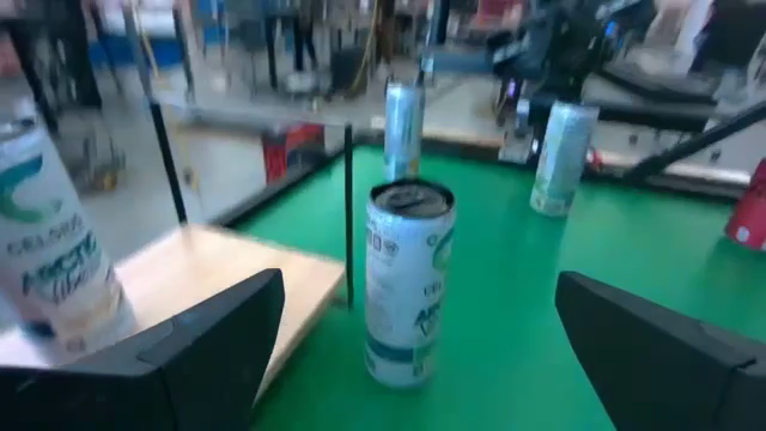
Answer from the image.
1. Am I right that the silver can @ (411, 205) is wider than 2 centimetres? Yes or no?
yes
2. Give me a length estimate for the silver can @ (411, 205). I need it in centimeters.
15.6 centimetres
3. Which of the two, the silver can @ (411, 205) or the red can @ (746, 228), is further from the camera?
the red can
